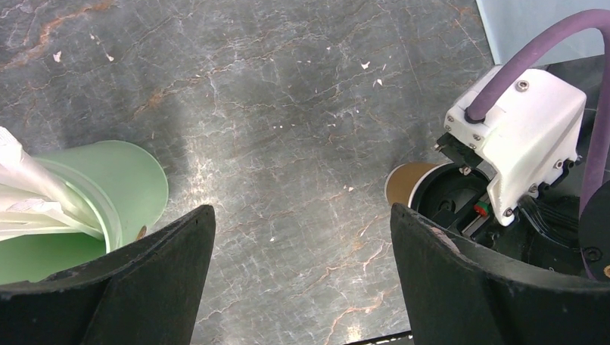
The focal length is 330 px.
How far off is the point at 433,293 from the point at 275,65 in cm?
30.7

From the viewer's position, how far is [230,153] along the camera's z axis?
14.31 inches

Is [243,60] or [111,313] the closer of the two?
[111,313]

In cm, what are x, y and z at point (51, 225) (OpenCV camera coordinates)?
(-15.9, 3.3, 20.4)

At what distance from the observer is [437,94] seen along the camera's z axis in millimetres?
392

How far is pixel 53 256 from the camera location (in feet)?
0.878

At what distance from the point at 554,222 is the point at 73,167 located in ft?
0.976

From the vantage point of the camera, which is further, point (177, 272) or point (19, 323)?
point (177, 272)

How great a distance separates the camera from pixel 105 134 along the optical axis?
1.111 feet

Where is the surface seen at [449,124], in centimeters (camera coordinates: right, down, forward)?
(7.4, -2.5, 16.8)

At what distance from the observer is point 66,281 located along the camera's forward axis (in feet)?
0.228

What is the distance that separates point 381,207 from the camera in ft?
1.330

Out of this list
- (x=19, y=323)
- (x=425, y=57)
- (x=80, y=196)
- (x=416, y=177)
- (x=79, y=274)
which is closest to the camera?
(x=19, y=323)

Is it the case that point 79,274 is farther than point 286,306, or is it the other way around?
point 286,306

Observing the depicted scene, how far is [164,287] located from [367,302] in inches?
14.86

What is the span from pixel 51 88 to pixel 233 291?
289 mm

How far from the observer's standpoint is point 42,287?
0.062 metres

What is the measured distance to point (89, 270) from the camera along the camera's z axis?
0.259ft

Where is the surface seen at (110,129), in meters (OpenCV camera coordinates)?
(-0.202, -0.044, 0.339)

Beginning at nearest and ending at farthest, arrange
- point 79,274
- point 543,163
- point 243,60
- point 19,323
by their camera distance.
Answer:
1. point 19,323
2. point 79,274
3. point 543,163
4. point 243,60

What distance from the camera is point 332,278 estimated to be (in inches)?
16.18

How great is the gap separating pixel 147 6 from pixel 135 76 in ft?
0.232

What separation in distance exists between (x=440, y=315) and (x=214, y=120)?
31.0 cm
